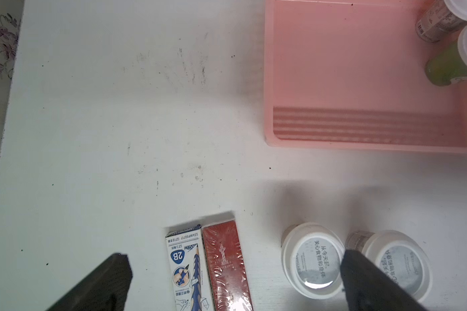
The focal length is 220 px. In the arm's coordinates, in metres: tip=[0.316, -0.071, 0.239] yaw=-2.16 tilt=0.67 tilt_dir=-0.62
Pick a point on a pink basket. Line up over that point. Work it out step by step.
Pink basket: pixel (351, 94)
Spot straight below the gripper: (233, 207)
Gap right in the picture ≈ 0.183 m
Gap up in the picture ≈ 0.158 m
Picture right, in the arm's axes = (cos(yaw), sin(yaw)) = (cos(-2.16), sin(-2.16)) = (-0.556, -0.831)
Picture up, in the arm's axes = (-sin(yaw), cos(yaw)) = (0.831, -0.556)
Move = gap right · picture right + gap up · picture up = 0.183 · (-0.556, -0.831) + 0.158 · (0.831, -0.556) = (0.030, -0.240) m
Goal = tip + move = (0.316, -0.071) + (0.030, -0.240) = (0.346, -0.311) m
Length of the move = √(0.030² + (-0.240)²) = 0.242 m
Lined up before the move (within 0.02 m)? 0.242 ≥ 0.02, so no
